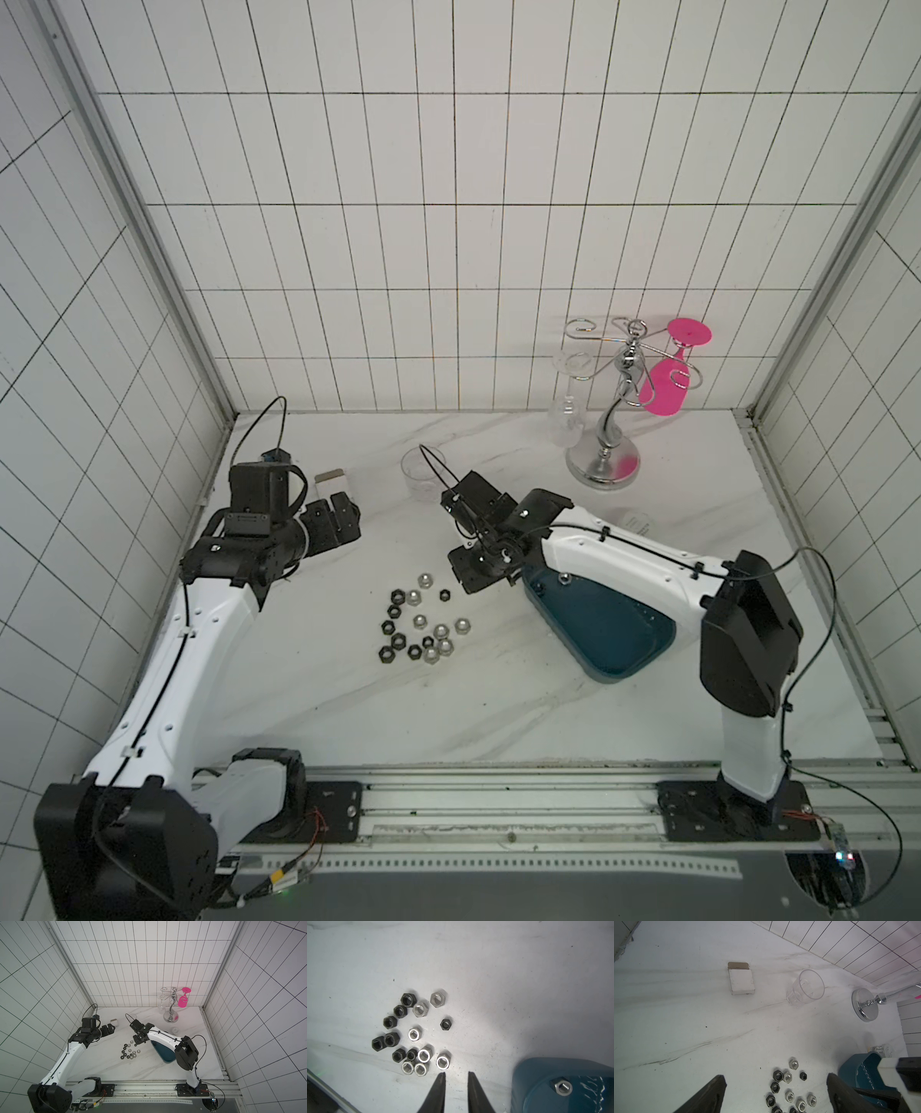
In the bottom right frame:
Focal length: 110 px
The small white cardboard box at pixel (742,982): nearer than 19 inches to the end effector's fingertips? Yes
